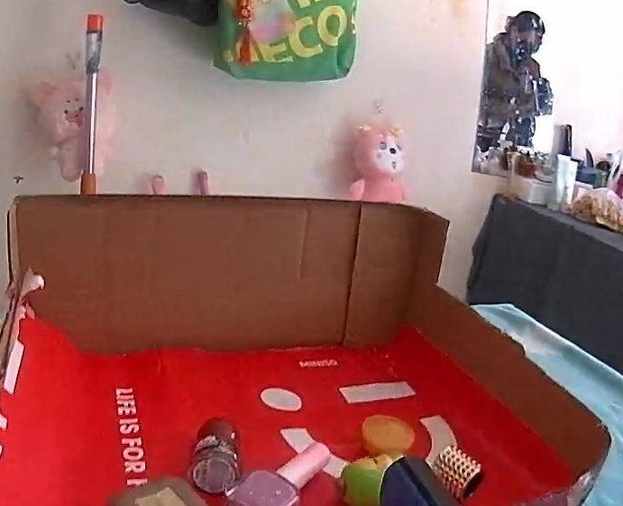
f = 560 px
Q1. What's the depth of point 114,494 in this frame?
A1. 0.258m

Q2. Quick one: depth of point 206,244?
A2. 0.442m

Q3. Tell me the distance from the viewpoint to point 38,296.
A3. 0.398m

Q4. Estimate how far from the lens point 398,142 is.
A4. 1.433m

